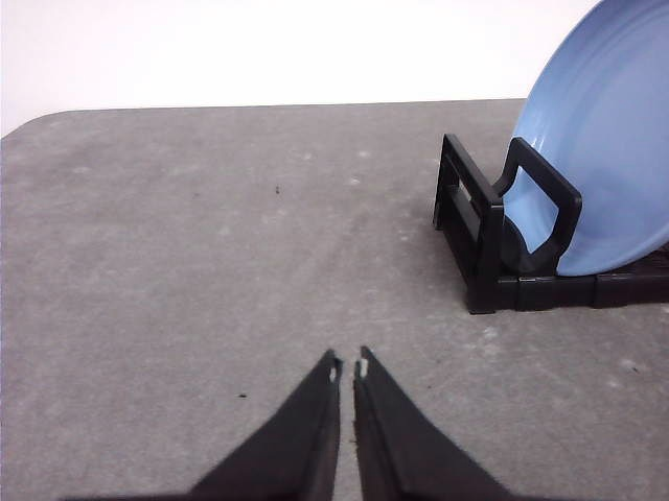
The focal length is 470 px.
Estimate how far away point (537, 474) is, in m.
0.218
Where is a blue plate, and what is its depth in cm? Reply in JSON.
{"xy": [596, 112], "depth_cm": 35.1}
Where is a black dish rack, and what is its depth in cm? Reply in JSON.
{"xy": [507, 277], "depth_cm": 30.9}
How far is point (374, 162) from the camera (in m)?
0.525
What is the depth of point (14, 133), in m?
0.617
